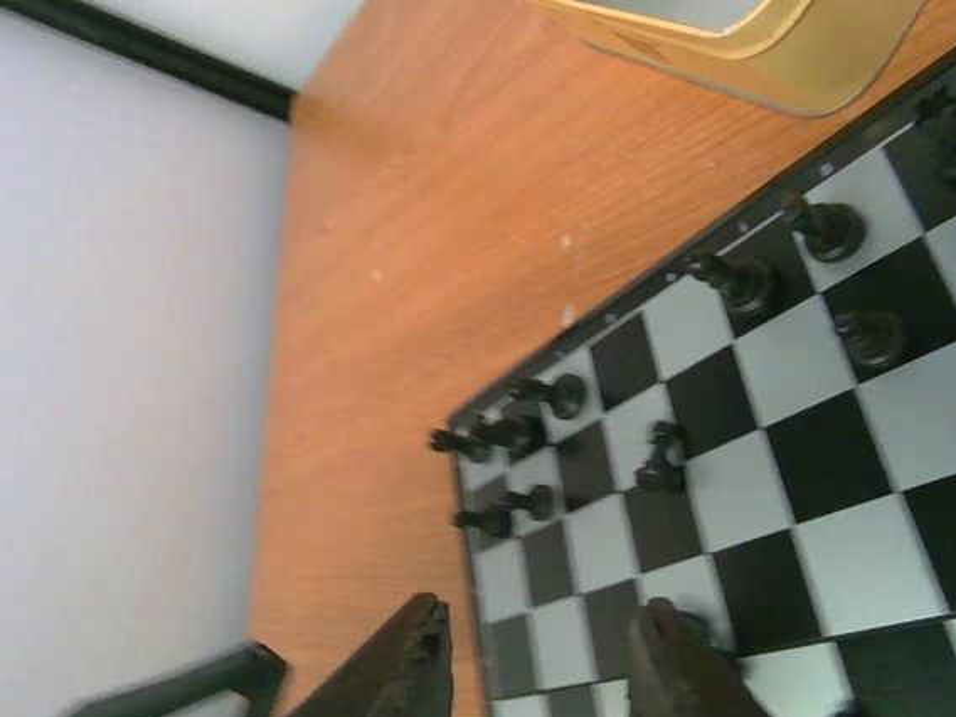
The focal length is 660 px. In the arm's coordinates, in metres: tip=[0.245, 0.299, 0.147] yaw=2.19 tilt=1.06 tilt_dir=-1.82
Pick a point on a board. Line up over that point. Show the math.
Board: pixel (869, 537)
Going straight down, the gripper lands at: (899, 595)
Offset right in the image: about -0.006 m
Offset up in the image: about 0.015 m
Image right, in the arm's axes = (cos(yaw), sin(yaw)) = (cos(2.19), sin(2.19)) = (-0.580, 0.814)
Image up, in the arm's axes = (-sin(yaw), cos(yaw)) = (-0.814, -0.580)
Move = offset right * image right + offset up * image up = -0.006 * (-0.580, 0.814) + 0.015 * (-0.814, -0.580) = (-0.009, -0.014) m
Goal = tip + move = (0.245, 0.299) + (-0.009, -0.014) = (0.236, 0.285) m
Length of the move = sqrt((-0.009)^2 + (-0.014)^2) = 0.017 m
Lined up before the move (within 0.02 m)? 0.017 < 0.02, so yes
